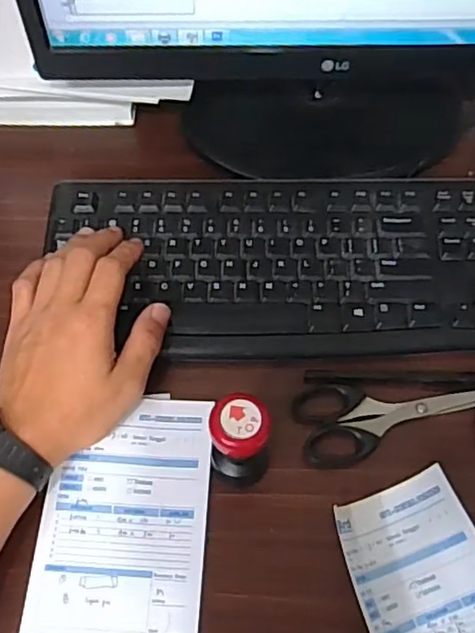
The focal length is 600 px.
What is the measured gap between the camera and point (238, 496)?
37.6cm

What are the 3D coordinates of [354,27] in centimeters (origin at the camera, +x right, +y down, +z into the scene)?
(7.8, -19.3, 43.3)

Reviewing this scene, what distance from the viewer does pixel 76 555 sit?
361mm

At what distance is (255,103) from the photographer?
22.36 inches

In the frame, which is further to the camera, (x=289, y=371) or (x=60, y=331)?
(x=289, y=371)

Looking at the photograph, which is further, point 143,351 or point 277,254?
point 277,254

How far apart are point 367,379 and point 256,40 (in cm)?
24.9

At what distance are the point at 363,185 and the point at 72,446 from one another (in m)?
0.30

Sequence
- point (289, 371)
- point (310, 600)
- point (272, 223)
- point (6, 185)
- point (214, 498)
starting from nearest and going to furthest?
point (310, 600) → point (214, 498) → point (289, 371) → point (272, 223) → point (6, 185)

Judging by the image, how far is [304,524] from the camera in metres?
0.35

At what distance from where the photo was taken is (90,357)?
372mm

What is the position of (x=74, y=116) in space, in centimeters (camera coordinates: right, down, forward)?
(-14.2, -17.1, 54.3)

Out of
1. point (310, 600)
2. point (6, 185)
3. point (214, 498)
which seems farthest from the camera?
point (6, 185)

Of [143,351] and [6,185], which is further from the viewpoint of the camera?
[6,185]

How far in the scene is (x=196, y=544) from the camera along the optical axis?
365mm

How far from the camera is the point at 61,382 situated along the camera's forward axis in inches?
14.50

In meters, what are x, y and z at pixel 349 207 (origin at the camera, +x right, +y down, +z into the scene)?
(0.086, -0.083, 0.483)

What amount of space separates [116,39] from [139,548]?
352 millimetres

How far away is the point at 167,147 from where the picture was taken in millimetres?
545

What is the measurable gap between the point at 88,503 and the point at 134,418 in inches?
2.56

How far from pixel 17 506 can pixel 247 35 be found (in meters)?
0.35

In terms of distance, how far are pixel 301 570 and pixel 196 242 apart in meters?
0.25

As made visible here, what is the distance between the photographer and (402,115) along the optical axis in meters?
0.55
